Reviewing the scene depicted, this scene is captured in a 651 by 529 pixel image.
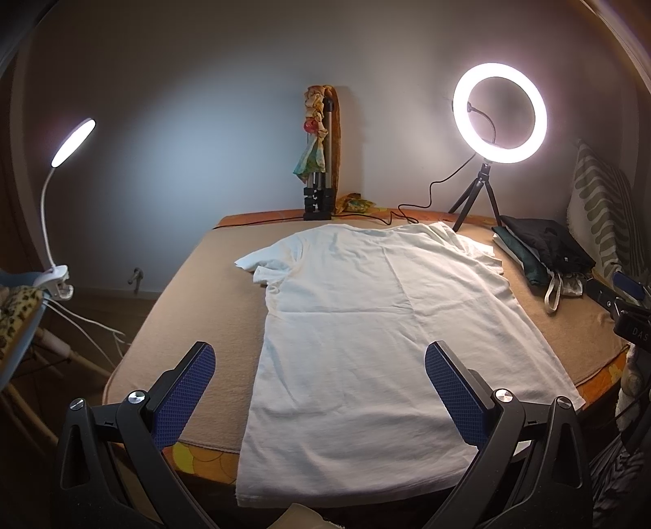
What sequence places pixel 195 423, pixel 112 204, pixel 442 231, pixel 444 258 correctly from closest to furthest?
pixel 195 423 → pixel 444 258 → pixel 442 231 → pixel 112 204

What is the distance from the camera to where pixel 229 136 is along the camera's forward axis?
1.835 ft

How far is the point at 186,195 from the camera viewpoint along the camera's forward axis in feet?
2.128

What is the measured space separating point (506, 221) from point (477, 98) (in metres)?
0.334

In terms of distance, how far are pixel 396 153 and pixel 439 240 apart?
0.877 ft

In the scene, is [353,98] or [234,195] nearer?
[353,98]

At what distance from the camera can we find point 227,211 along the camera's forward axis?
68.3 centimetres

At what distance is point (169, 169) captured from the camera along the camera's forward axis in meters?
0.598

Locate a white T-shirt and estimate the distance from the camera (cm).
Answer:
[366,326], 31.4 cm

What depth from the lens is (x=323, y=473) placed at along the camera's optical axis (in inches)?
6.46

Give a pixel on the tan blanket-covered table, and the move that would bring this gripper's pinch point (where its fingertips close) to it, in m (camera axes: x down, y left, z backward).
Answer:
(195, 293), offset (0.008, 0.214, -0.255)

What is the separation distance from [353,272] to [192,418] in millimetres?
323

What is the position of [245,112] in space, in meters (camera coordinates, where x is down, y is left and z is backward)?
(-0.398, 0.192, -0.525)

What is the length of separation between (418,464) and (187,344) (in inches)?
12.39

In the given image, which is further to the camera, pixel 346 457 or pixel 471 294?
pixel 471 294

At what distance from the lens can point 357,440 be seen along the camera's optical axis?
0.628 ft

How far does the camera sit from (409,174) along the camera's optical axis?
24.16 inches

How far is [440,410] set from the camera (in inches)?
8.12

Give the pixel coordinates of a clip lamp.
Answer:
(73,143)

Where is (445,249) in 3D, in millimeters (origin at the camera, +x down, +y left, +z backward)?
(-38, -248, -448)
